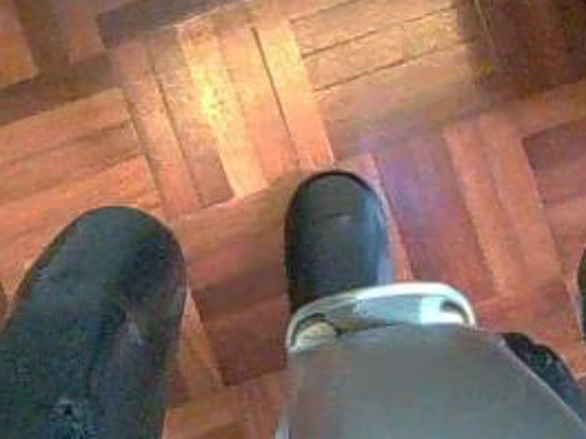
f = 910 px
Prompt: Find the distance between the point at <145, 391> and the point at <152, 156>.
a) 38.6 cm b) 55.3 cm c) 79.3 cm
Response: b

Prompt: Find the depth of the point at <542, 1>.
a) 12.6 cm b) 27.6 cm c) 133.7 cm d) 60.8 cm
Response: d

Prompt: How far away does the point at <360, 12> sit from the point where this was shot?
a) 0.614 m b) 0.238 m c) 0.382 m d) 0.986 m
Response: a

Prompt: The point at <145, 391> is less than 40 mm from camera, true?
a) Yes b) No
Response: b

